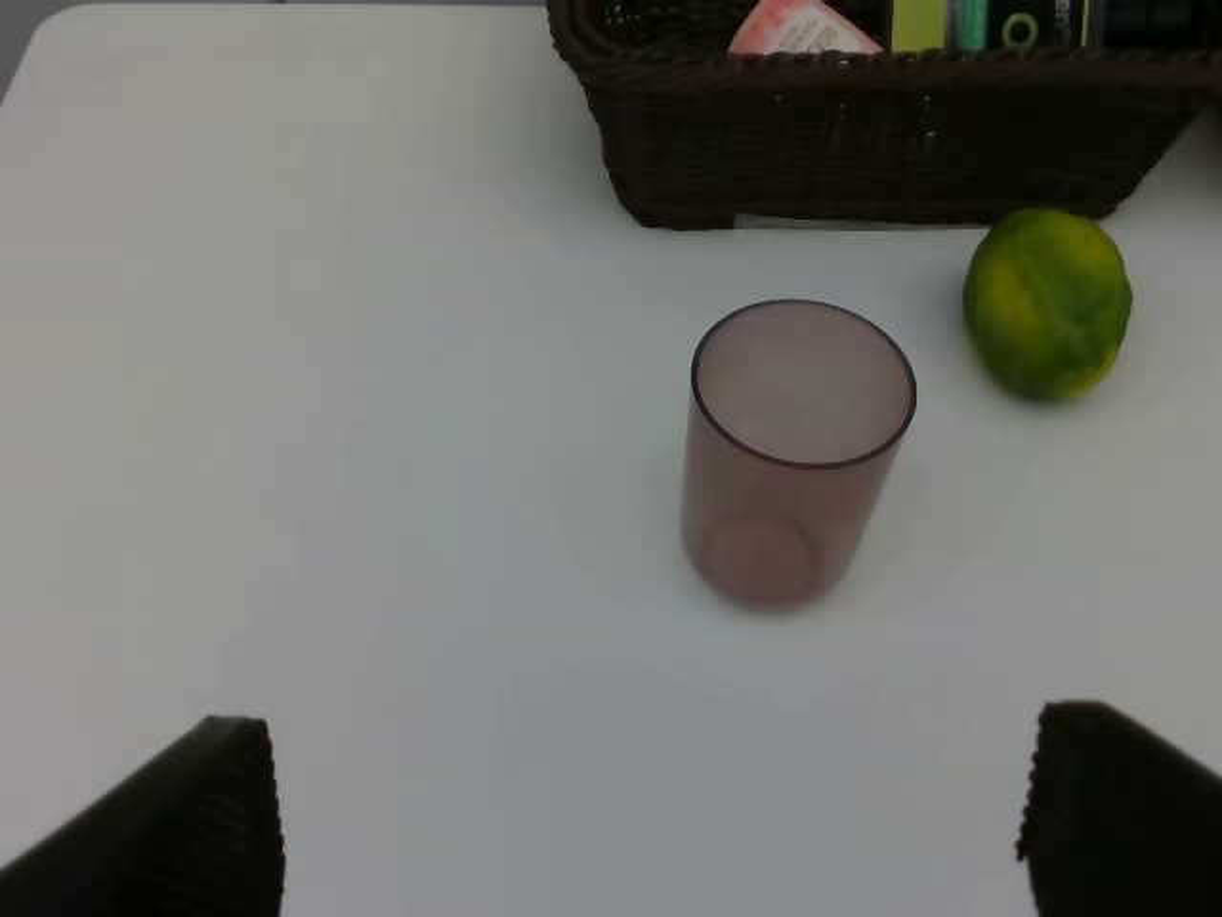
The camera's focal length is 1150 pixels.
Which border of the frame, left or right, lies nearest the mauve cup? right
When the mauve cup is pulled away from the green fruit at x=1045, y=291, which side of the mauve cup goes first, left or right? left
